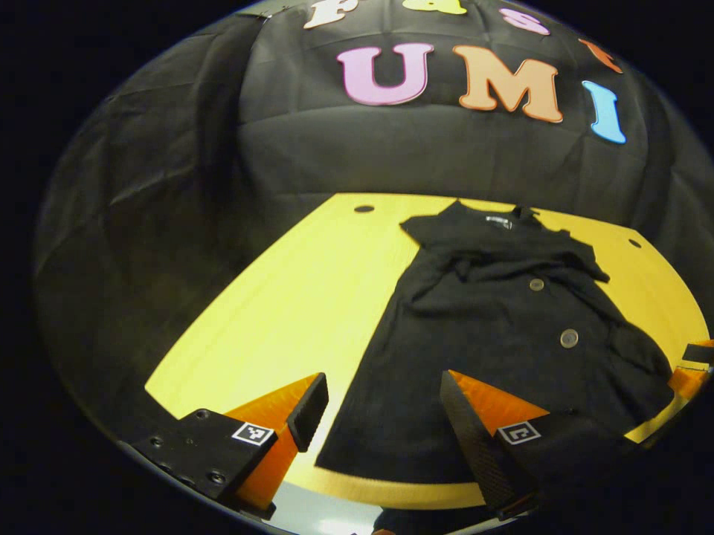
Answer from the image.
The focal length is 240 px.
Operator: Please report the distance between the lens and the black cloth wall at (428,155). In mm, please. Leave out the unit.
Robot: 605
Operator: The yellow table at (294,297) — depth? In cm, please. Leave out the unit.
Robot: 31.2
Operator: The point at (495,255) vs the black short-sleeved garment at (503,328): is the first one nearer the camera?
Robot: No.
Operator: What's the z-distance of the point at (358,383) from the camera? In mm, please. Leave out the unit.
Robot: 191
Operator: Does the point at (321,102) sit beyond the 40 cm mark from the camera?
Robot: Yes.
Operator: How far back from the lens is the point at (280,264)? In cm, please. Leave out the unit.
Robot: 40.2
